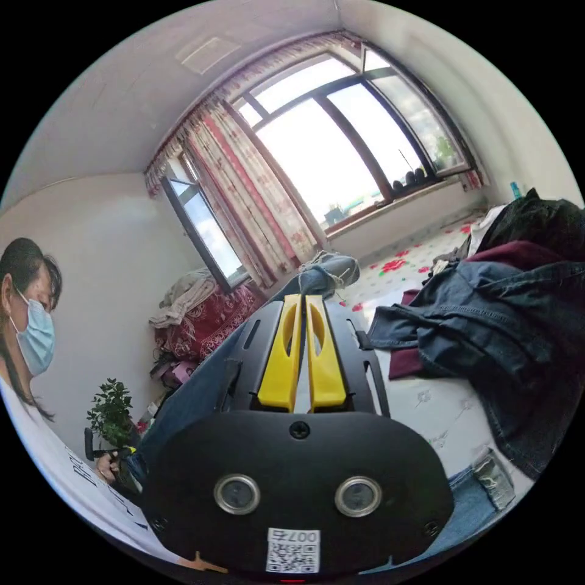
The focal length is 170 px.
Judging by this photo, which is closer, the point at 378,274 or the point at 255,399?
the point at 255,399

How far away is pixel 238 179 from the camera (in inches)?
50.09

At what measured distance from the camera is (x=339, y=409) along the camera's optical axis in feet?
0.191

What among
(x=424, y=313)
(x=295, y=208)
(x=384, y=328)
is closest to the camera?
(x=424, y=313)

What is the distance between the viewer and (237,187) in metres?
1.303

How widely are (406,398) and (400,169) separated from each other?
1899 millimetres

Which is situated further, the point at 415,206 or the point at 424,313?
the point at 415,206

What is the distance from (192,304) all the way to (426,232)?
6.367ft

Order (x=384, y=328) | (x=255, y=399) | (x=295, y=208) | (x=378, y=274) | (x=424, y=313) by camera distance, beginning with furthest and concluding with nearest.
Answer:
(x=295, y=208) > (x=378, y=274) > (x=384, y=328) > (x=424, y=313) > (x=255, y=399)

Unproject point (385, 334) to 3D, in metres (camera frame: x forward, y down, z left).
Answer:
(0.551, 0.123, -0.322)

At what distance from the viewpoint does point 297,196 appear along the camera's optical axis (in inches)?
50.94

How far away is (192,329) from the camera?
41.95 inches

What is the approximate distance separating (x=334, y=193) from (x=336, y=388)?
5.670ft

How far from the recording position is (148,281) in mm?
1208

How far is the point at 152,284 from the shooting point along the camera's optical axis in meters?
1.226

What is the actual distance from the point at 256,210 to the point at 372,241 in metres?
1.021

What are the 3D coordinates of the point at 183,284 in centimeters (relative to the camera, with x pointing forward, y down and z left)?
(129.4, -13.1, 95.6)

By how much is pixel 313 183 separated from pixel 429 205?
105.9 cm

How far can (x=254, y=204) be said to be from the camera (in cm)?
134.9

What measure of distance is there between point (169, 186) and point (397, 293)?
1976 millimetres

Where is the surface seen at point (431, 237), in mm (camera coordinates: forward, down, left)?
(1029, -477, -1067)

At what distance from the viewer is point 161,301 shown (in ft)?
4.127

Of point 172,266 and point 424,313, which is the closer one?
point 424,313
